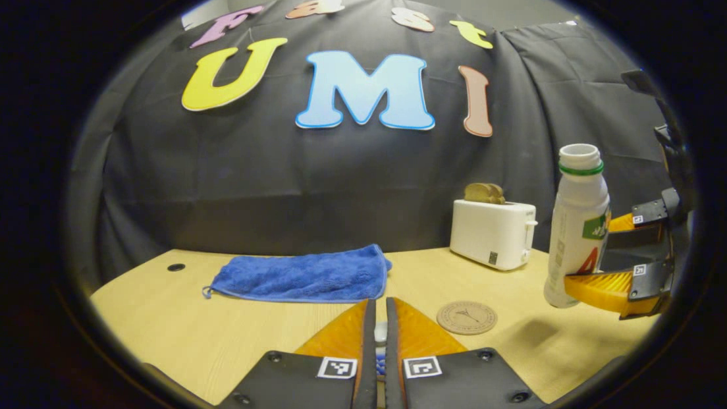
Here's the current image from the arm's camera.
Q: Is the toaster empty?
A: No, there is bread sticking out of the top.
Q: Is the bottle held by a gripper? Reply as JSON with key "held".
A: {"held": true}
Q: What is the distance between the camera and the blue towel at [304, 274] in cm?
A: 40 cm
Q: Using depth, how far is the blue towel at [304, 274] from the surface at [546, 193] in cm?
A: 103 cm
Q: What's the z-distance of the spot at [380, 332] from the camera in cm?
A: 10 cm
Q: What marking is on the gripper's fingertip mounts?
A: Black-and-white square tags
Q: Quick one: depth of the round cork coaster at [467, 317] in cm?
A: 26 cm
